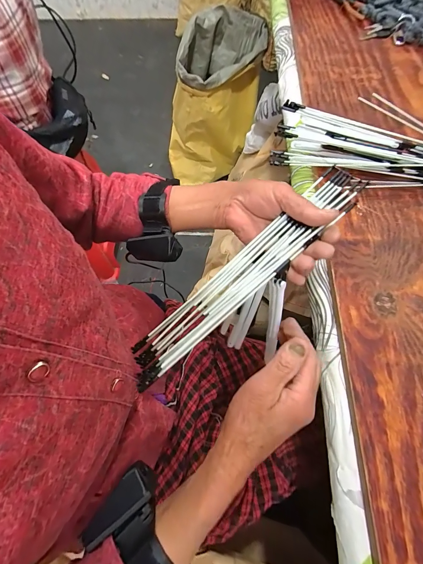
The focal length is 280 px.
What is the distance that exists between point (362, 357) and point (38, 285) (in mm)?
322

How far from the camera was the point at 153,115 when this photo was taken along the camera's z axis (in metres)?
1.829

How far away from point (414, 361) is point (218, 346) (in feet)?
0.977

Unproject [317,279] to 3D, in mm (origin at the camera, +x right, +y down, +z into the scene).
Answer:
(141, -3, 367)

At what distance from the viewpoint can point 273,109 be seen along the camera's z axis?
0.814 meters

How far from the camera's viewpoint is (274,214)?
0.985ft

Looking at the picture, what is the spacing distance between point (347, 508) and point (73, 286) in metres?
0.328

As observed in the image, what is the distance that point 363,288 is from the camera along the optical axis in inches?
13.67

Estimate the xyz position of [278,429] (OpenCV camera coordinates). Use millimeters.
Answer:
(57, 125, 232)

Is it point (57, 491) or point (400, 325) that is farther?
point (400, 325)

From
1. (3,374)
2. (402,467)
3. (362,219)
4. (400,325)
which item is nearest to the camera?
(3,374)

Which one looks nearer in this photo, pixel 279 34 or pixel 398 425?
pixel 398 425

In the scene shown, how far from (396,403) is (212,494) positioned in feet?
0.686

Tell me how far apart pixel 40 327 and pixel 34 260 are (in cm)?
4.4

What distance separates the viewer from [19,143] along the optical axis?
226mm

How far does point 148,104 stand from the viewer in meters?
1.899

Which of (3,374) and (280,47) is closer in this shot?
(3,374)

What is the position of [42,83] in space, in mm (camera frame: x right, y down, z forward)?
(-435, -510, 710)

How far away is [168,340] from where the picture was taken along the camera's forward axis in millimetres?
310

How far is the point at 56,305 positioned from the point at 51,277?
1.9cm

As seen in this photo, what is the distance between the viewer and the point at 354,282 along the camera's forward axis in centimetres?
35.1

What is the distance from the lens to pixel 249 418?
0.767ft

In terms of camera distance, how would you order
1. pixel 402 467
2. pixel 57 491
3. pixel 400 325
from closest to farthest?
pixel 57 491
pixel 402 467
pixel 400 325
